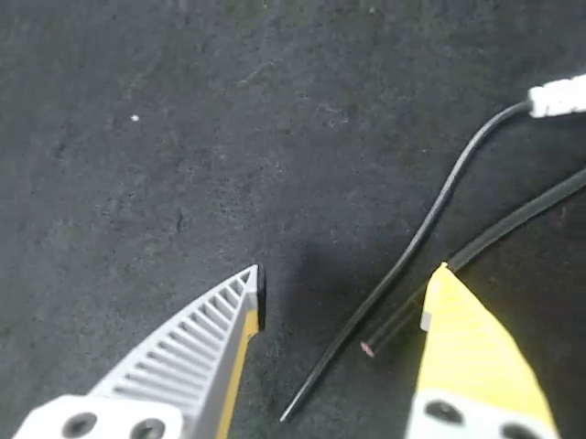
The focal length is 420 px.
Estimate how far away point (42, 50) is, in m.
0.153
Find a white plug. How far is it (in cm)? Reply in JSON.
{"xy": [558, 98], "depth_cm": 12.4}
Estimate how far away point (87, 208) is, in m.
0.152
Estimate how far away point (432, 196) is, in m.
0.136
